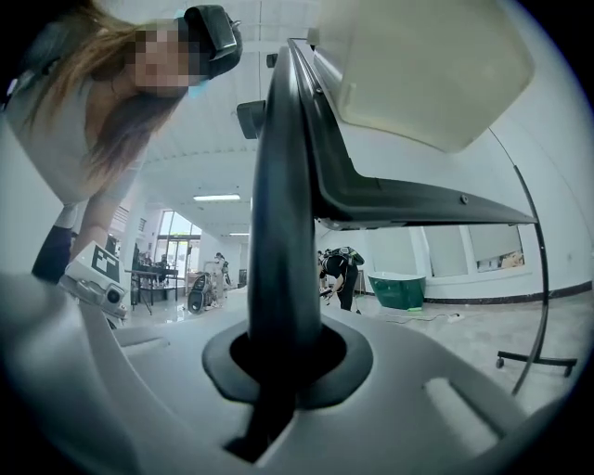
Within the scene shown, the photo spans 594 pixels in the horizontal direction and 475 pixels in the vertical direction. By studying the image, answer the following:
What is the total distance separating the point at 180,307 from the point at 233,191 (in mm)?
2923

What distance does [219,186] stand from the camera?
2958 millimetres

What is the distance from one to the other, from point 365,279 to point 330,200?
433.9cm

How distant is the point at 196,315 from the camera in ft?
6.64

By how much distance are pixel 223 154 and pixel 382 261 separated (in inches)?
164.74

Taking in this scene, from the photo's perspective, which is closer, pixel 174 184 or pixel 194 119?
pixel 194 119

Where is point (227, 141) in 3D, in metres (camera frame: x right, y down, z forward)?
(-1.091, -1.480, 1.879)

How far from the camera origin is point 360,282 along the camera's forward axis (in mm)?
3754

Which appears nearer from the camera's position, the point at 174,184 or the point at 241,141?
the point at 241,141

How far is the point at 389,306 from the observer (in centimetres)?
207.4

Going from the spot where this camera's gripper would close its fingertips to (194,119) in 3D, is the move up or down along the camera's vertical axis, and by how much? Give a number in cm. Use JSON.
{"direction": "up", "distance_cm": 167.1}

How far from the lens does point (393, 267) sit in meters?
2.77

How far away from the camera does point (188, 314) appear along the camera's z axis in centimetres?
198.1

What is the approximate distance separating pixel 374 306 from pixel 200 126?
14.078 feet

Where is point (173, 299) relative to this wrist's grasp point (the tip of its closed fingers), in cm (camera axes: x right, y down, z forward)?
(-308.1, 159.8, 255.0)

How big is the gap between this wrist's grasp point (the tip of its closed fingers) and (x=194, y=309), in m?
3.09

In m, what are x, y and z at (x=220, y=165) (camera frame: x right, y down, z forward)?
(-1.454, -1.314, 2.355)

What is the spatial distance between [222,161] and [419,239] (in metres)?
3.92

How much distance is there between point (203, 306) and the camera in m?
2.27

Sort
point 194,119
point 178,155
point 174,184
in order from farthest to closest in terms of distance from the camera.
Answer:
point 174,184 → point 178,155 → point 194,119

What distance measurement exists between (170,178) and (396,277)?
5.03 metres

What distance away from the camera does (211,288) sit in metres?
2.51

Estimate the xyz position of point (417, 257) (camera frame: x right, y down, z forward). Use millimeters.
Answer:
(2219, 436, 2075)

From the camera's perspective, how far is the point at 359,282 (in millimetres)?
3776

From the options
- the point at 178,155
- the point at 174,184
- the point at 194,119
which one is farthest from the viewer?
the point at 174,184
